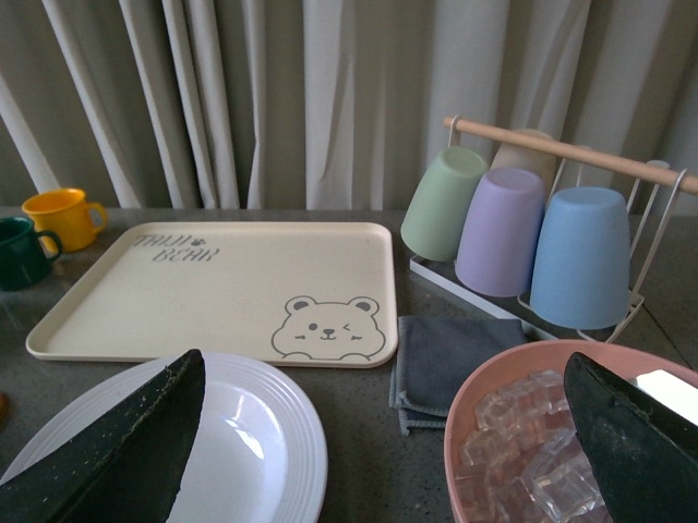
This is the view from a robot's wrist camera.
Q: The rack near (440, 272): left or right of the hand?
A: right
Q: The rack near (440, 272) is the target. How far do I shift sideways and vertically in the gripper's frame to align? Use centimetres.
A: right 9.9 cm; down 19.7 cm
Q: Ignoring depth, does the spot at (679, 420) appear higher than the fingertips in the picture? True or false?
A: false
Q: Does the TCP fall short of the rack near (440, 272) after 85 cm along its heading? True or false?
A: false
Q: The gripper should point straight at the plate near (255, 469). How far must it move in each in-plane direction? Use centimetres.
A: left 7.8 cm; down 22.2 cm
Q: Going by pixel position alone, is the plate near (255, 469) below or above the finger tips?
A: below
